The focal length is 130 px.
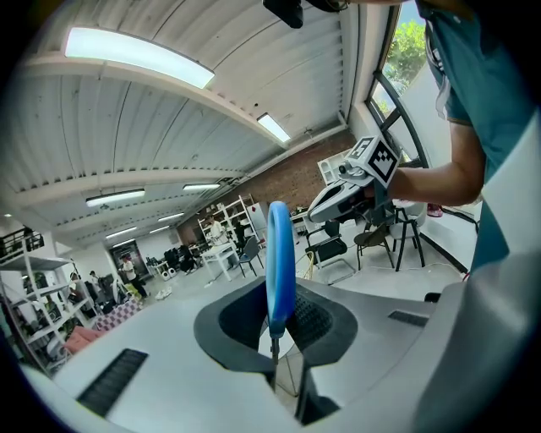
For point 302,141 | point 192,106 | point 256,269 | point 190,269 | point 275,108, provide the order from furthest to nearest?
1. point 190,269
2. point 302,141
3. point 256,269
4. point 275,108
5. point 192,106

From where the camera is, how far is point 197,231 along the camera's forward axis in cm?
730.9

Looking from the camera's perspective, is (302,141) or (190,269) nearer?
(302,141)

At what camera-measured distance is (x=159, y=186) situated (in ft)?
12.565

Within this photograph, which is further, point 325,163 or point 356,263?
point 325,163

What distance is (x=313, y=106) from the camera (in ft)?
10.227

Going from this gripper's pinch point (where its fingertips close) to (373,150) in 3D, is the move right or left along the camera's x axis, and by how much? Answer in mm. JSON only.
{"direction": "right", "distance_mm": 206}

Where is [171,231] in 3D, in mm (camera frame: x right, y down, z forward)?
(-7179, 1195, 7708)

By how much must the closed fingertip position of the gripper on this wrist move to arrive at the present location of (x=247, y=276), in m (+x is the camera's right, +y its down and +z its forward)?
(-0.756, 1.879, 3.561)

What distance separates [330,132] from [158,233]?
11.183 m

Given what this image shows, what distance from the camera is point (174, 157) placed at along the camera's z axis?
2930mm

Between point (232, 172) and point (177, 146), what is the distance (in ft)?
10.822

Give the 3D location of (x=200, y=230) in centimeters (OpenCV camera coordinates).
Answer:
(-433.2, 97.0, 718.8)

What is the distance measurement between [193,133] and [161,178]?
1769 millimetres

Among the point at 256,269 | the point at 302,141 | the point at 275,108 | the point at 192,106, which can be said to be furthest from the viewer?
the point at 302,141

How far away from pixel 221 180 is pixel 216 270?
4383 mm

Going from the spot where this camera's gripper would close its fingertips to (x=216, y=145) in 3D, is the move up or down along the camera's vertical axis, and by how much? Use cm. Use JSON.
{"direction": "up", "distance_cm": 215.9}

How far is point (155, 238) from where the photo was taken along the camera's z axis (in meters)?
6.535

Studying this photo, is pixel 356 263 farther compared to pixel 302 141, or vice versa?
pixel 302 141

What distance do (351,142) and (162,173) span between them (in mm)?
6892

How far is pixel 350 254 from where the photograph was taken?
107.68 inches

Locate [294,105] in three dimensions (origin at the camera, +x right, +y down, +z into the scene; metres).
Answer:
(0.638, -3.022, 2.846)

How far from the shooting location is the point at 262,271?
373.0 centimetres

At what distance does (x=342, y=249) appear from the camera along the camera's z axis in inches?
79.84

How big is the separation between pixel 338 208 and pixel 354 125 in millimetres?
5501

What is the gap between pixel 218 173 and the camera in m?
5.126

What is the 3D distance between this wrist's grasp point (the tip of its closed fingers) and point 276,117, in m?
4.221
